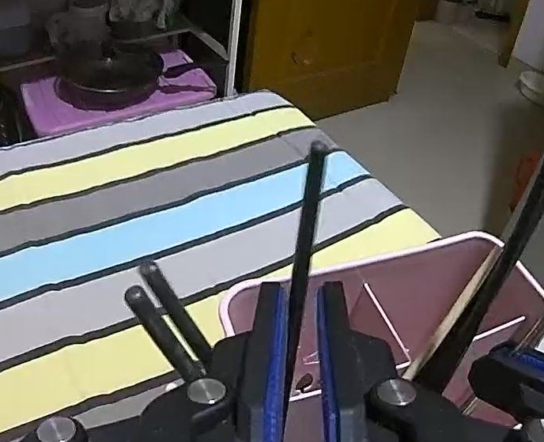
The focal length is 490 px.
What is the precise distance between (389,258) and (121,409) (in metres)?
0.194

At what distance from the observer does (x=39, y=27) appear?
1249mm

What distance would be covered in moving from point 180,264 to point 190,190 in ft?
0.306

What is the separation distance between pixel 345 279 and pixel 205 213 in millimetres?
229

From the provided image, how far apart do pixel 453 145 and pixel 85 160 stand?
173.7 centimetres

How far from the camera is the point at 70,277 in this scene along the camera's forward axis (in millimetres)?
356

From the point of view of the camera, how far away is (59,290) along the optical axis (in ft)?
1.132

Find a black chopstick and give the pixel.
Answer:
[307, 217]

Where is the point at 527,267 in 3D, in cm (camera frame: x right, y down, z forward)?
(66.1, 13.6, 114.4)

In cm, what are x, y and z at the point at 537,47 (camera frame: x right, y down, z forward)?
(160.2, -102.6, 248.3)

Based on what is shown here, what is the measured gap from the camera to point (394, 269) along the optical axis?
0.751 ft

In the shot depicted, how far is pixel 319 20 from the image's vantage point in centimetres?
156.2

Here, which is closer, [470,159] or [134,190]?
[134,190]

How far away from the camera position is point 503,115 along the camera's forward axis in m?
2.163

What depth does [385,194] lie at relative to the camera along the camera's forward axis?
46.9 cm

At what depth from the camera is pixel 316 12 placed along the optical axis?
1.522 meters

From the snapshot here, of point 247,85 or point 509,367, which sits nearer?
point 509,367

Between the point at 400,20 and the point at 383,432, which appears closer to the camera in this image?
the point at 383,432

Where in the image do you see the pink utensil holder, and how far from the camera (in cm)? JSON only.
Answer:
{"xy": [470, 250], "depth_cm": 24.1}
